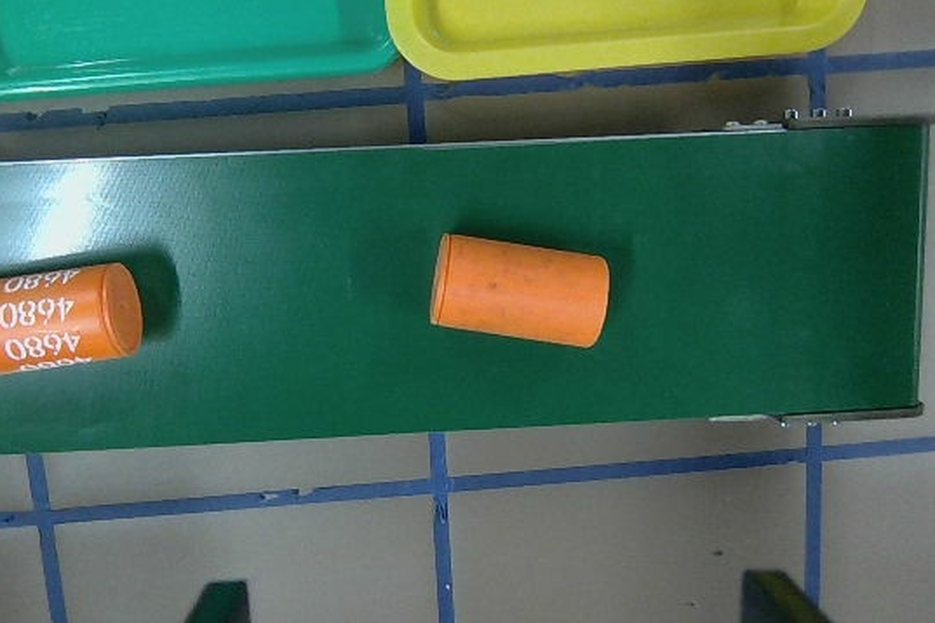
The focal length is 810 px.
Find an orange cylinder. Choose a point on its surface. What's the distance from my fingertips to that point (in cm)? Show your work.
Where the fingertips would meet: at (489, 594), depth ~ 16.0 cm
Orange cylinder: at (72, 315), depth ~ 38.4 cm
Forward = object depth - fingertip depth = 38.4 - 16.0 = 22.4 cm
Right of the fingertips ~ -18.2 cm
Down from the fingertips ~ -5.2 cm
Total distance = sqrt(forward**2 + right**2 + down**2) = sqrt(22.4**2 + (-18.2)**2 + (-5.2)**2) = 29.3 cm
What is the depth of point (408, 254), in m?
0.413
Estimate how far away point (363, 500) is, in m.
0.507
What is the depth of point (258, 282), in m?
0.412
